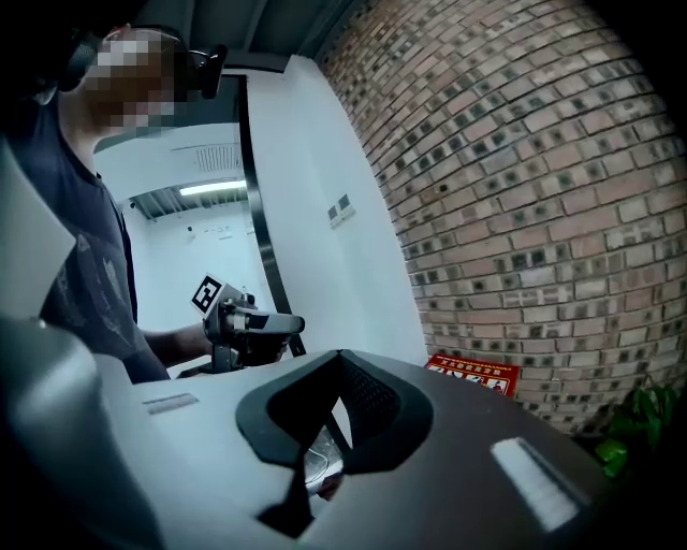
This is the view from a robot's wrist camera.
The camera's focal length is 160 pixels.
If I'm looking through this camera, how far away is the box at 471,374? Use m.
I'd say 0.43 metres.
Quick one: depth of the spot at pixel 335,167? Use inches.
The spot at pixel 335,167 sits about 27 inches away.
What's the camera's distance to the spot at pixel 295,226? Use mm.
I'd estimate 648 millimetres.
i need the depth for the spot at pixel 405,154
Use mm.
That's 561 millimetres.
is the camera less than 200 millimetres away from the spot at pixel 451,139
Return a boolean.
false
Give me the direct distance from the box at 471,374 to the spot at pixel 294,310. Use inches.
They're about 28 inches apart.
